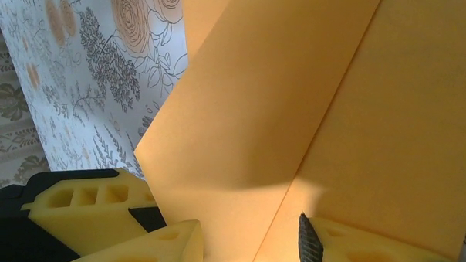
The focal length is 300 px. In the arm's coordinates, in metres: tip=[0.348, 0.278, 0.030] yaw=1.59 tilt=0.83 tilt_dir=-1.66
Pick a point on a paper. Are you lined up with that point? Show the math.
Paper: at (220, 152)
Spot straight below the gripper: (287, 208)
Offset right in the picture ≈ -0.017 m
Offset up in the picture ≈ 0.022 m
Picture right, in the arm's axes = (cos(yaw), sin(yaw)) = (cos(1.59), sin(1.59)) = (-0.019, 1.000)
Picture up, in the arm's axes = (-sin(yaw), cos(yaw)) = (-1.000, -0.019)
Move = offset right × picture right + offset up × picture up = -0.017 × (-0.019, 1.000) + 0.022 × (-1.000, -0.019) = (-0.022, -0.017) m
New position = tip + move = (0.348, 0.278) + (-0.022, -0.017) = (0.326, 0.261) m
Length of the move = √((-0.022)² + (-0.017)²) = 0.028 m
Lined up (within 0.02 m)? 0.028 ≥ 0.02, so no
